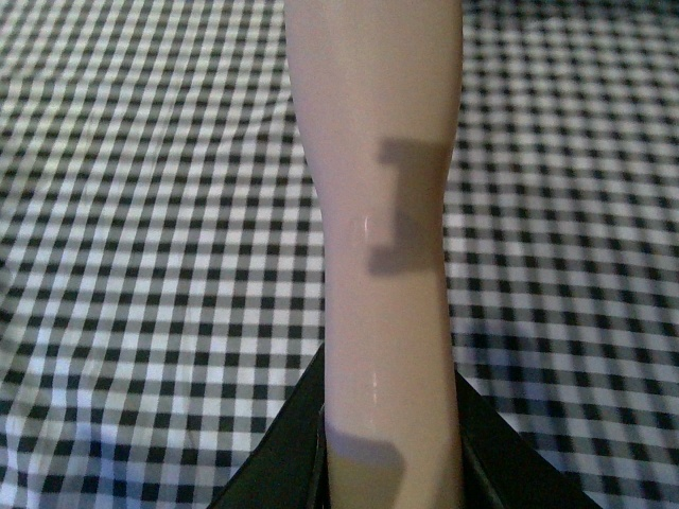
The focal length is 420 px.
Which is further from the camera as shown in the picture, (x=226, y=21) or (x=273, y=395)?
(x=226, y=21)

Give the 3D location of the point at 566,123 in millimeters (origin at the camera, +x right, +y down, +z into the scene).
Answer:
(188, -113, 348)

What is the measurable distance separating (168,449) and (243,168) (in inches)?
8.23

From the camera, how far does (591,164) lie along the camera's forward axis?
331 millimetres

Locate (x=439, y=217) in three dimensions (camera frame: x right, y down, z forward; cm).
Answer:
(1.9, -0.8, 8.0)

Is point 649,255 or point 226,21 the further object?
point 226,21

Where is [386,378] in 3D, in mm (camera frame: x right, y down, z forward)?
(8, 19, 68)

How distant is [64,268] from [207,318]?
0.118 metres

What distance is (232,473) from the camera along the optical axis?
0.256 metres

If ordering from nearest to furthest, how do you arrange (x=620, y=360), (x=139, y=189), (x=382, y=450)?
(x=382, y=450), (x=620, y=360), (x=139, y=189)

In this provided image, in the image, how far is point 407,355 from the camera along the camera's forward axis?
0.069 metres

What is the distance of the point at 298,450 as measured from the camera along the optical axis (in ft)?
0.218

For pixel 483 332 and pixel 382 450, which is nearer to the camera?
pixel 382 450

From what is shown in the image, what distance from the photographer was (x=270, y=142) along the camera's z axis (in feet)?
1.138

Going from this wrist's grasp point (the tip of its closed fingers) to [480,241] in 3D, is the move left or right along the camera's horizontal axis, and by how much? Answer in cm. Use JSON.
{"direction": "right", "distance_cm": 9.5}

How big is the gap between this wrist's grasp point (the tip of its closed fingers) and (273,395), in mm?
191

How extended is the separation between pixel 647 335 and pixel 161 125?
402 mm

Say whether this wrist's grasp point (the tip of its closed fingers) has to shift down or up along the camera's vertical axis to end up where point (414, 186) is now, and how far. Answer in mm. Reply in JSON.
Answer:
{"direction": "up", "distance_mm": 36}

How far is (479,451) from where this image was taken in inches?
2.63

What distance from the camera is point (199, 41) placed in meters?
0.397

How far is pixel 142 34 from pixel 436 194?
43.5cm

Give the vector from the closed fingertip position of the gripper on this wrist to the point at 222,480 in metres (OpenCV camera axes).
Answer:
(-0.079, 0.112, 0.153)

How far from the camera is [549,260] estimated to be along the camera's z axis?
30.1 cm

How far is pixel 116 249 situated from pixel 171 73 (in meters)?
0.177

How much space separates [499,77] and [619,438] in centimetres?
29.3

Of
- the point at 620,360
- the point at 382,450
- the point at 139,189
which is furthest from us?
the point at 139,189

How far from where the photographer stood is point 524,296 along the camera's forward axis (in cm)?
29.1
